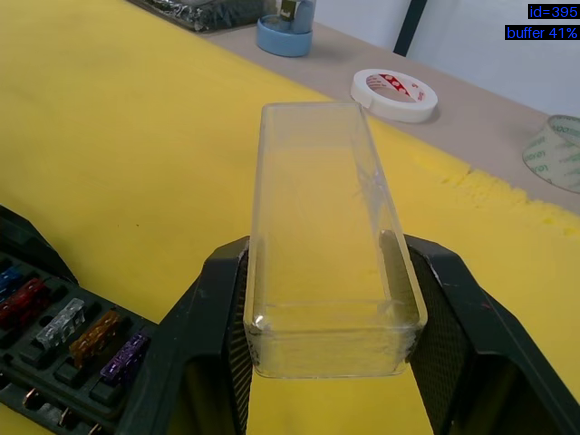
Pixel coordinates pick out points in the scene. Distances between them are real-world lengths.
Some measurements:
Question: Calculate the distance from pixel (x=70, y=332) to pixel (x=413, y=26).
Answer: 36.2 inches

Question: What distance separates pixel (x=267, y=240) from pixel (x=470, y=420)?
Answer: 2.2 inches

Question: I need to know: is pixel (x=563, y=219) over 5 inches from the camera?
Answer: Yes

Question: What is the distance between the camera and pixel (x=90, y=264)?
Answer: 7.1 inches

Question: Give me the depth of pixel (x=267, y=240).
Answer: 3.5 inches

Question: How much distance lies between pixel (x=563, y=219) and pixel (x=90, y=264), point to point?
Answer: 12.9 inches

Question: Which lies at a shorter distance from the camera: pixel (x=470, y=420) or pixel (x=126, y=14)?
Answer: Pixel (x=470, y=420)

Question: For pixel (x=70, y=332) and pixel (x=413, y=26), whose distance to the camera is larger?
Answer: Pixel (x=413, y=26)

